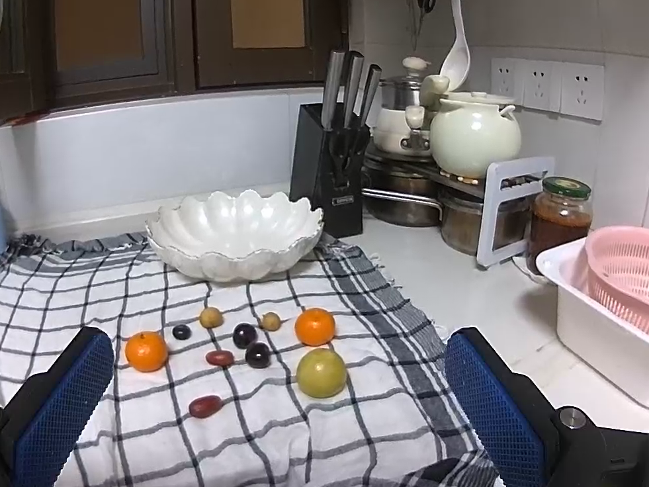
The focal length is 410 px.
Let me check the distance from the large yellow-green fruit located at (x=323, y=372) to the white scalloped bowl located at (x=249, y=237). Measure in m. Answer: 0.391
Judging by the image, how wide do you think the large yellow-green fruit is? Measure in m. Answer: 0.045
